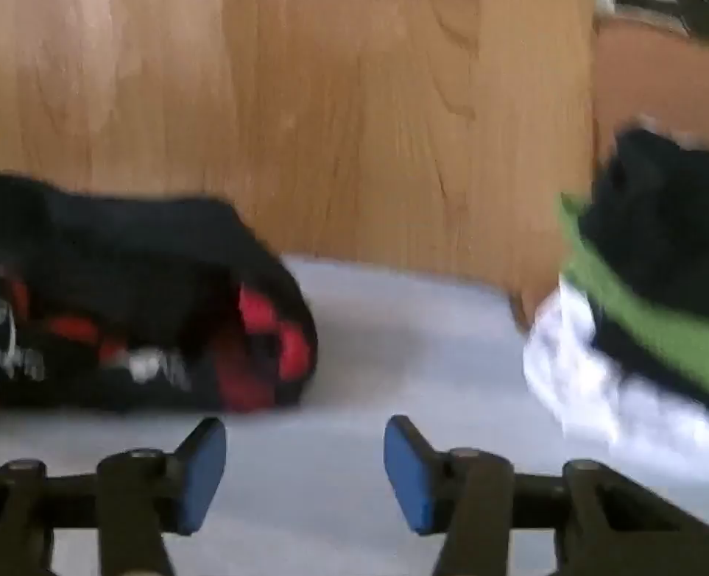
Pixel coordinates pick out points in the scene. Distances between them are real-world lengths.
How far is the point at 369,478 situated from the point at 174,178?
0.454 meters

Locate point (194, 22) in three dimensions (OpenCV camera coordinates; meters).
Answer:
(-0.149, -0.261, 0.477)

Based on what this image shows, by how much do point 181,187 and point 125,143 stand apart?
3.18 inches

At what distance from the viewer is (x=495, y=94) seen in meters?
0.443

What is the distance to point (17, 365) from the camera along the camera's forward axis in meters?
0.204

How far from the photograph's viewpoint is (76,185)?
0.562 m

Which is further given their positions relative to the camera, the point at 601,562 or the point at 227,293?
the point at 227,293

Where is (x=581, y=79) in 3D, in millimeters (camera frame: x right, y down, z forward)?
(193, -176, 415)

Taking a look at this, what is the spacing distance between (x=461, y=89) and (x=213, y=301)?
31.3 cm

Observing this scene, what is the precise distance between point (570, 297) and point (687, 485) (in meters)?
0.126

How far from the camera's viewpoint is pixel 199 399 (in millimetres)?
203

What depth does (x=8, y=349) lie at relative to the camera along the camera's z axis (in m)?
0.203

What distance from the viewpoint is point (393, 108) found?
0.473 m

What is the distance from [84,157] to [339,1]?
1.060 feet

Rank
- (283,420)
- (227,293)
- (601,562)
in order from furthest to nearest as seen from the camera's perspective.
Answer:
(227,293)
(283,420)
(601,562)

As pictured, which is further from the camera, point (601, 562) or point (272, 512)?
point (272, 512)

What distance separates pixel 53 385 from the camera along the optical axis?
0.206 meters

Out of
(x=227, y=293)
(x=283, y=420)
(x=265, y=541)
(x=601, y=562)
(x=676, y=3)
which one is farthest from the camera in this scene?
(x=676, y=3)

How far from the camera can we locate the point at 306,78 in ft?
1.577

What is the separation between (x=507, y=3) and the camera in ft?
1.339

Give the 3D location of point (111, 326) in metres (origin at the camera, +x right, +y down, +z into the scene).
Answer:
(-0.111, 0.017, 0.235)

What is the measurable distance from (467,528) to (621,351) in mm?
193

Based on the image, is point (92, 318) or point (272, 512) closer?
point (272, 512)
